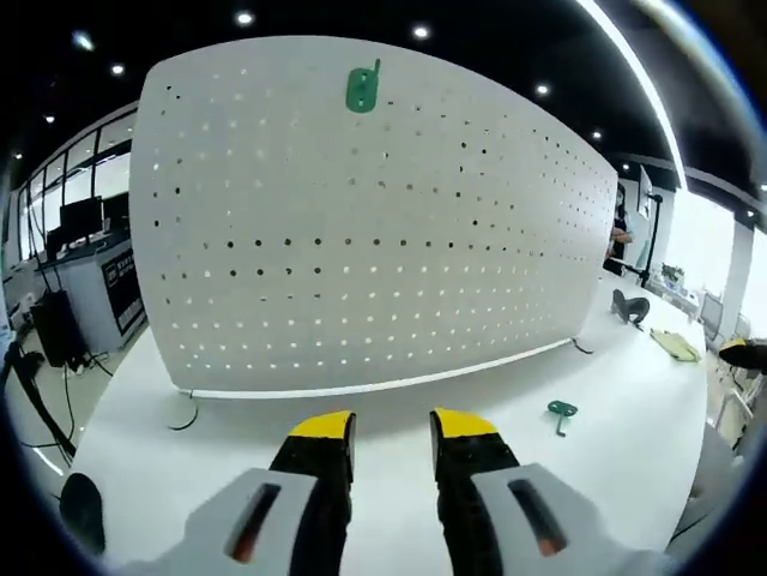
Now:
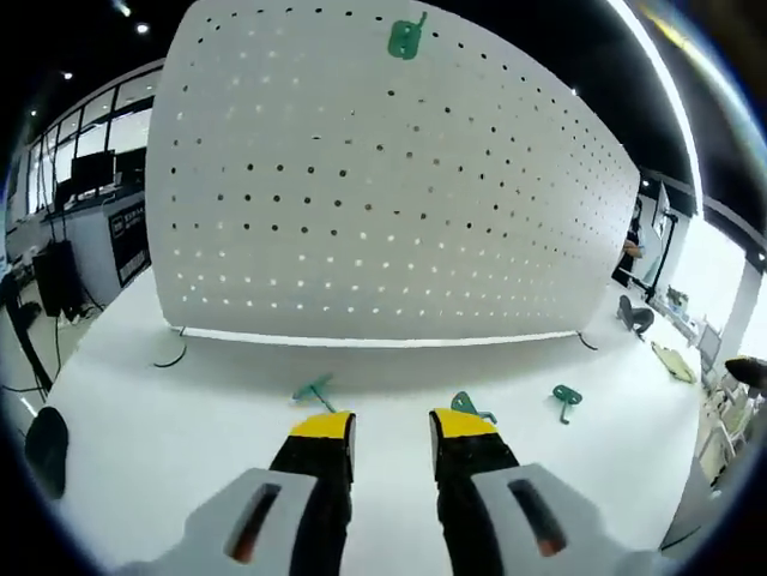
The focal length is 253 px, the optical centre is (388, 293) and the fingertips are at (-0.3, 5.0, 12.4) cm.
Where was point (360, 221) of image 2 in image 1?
[342, 261]
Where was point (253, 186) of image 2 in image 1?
[234, 234]
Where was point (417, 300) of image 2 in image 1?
[408, 325]
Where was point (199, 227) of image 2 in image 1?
[187, 276]
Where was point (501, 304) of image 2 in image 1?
[493, 316]
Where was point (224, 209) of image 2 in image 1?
[210, 258]
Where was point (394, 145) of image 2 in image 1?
[366, 177]
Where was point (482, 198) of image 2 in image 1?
[460, 215]
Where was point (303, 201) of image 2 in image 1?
[284, 243]
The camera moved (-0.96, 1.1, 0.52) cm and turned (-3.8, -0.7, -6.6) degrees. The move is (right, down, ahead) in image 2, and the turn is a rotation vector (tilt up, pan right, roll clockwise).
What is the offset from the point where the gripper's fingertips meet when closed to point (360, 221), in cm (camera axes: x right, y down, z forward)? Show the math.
In image 1: (342, 261)
Lens distortion: too large to triangulate
Depth by eye ~ 21.1 cm
Right of the camera ~ -2.4 cm
Down from the camera ~ -6.2 cm
Offset = (right, down, depth) - fingertips = (-2.4, -6.2, 21.1) - (-0.3, 5.0, 12.4) = (-2.1, -11.2, 8.7) cm
Would the fingertips close on that exact spot? no
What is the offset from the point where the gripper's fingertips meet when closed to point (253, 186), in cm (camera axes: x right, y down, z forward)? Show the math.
In image 1: (234, 234)
Lens distortion: too large to triangulate
Depth by eye ~ 17.2 cm
Right of the camera ~ -11.0 cm
Down from the camera ~ -8.7 cm
Offset = (right, down, depth) - fingertips = (-11.0, -8.7, 17.2) - (-0.3, 5.0, 12.4) = (-10.7, -13.7, 4.8) cm
Would the fingertips close on that exact spot? no
